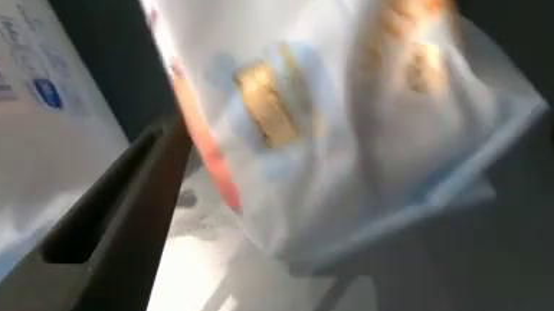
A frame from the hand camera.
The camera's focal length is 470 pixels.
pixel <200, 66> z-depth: 10 cm
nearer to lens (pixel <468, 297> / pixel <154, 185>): Pixel <154, 185>
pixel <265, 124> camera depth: 10 cm
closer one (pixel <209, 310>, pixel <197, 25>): Pixel <197, 25>
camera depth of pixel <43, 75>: 14 cm
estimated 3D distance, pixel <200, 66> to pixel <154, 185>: 3 cm
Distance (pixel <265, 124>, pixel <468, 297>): 14 cm
